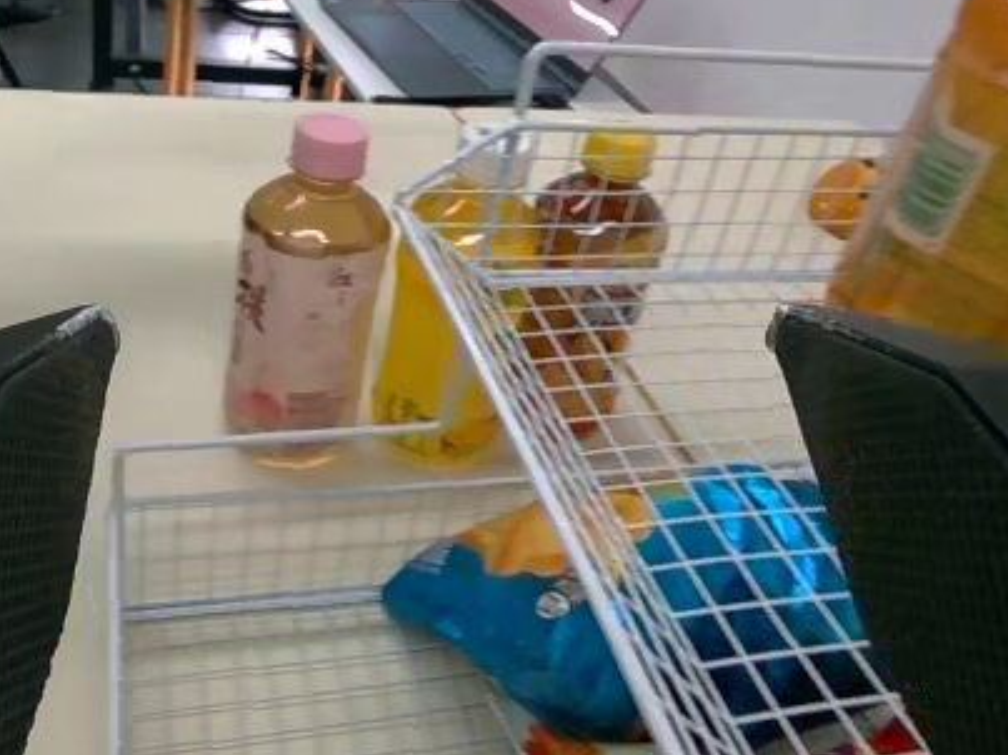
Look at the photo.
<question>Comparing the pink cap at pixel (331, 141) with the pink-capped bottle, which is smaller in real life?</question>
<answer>pink cap</answer>
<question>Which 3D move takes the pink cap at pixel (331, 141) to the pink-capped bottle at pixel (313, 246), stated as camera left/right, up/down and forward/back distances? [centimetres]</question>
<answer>left: 0.7 / down: 4.1 / forward: 0.2</answer>
